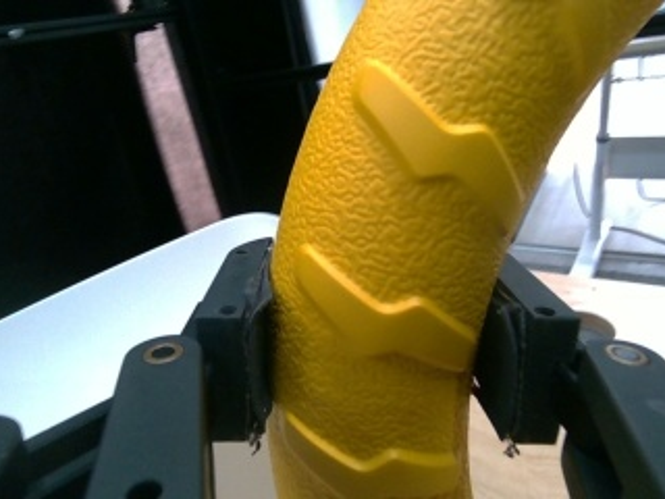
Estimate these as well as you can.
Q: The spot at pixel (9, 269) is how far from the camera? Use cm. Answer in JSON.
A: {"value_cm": 112.8}
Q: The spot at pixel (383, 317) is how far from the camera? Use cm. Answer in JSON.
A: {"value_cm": 6.9}
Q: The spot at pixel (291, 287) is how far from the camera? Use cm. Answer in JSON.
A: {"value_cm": 7.6}
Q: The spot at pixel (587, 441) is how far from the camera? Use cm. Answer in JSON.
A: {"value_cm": 6.9}
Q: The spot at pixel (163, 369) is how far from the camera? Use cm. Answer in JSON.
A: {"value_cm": 6.7}
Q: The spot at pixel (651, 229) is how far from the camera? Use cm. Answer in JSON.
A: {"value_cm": 145.3}
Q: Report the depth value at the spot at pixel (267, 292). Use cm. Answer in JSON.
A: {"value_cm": 8.1}
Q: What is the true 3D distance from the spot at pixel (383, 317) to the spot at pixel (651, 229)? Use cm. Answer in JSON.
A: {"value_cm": 171.9}
